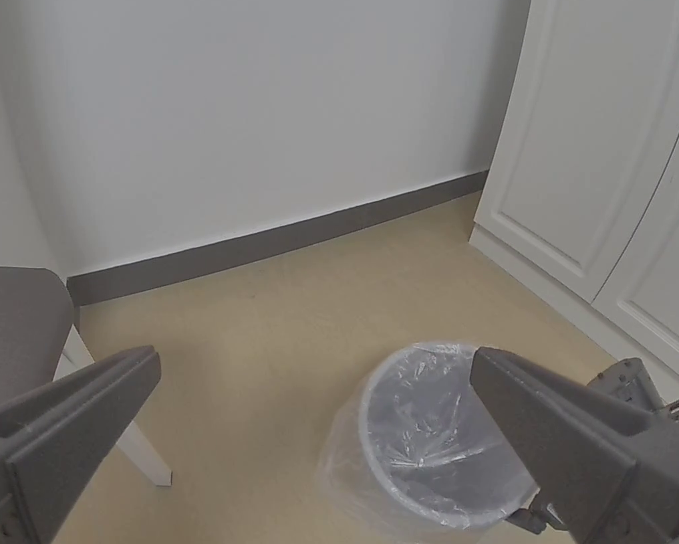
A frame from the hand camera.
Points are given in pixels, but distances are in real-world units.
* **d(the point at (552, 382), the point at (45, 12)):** 27.0 in
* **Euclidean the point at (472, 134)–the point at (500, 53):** 11.4 in
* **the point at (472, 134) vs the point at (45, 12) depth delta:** 30.2 in
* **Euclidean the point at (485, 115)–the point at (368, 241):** 23.8 in
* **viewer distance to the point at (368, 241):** 39.9 in
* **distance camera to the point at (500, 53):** 35.9 in
